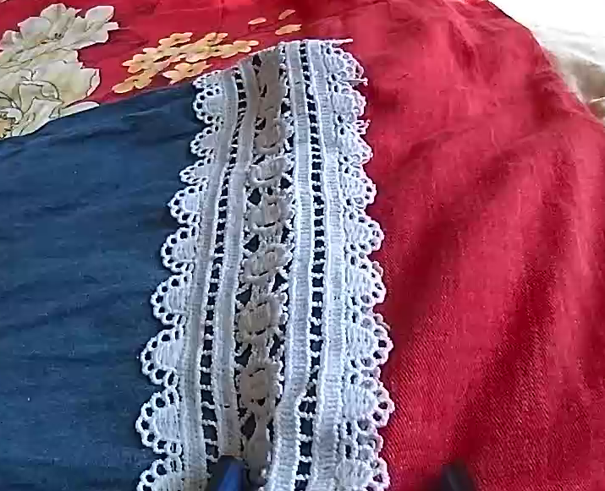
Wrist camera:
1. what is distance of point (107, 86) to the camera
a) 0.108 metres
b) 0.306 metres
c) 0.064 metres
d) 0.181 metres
b
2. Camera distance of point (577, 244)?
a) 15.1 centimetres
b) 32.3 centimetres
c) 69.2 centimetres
a
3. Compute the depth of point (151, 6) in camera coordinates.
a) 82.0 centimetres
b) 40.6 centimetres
b
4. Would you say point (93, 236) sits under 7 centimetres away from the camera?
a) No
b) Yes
a
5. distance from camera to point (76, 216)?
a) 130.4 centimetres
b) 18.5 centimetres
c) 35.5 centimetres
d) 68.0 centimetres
b
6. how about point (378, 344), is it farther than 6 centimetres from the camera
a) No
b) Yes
b
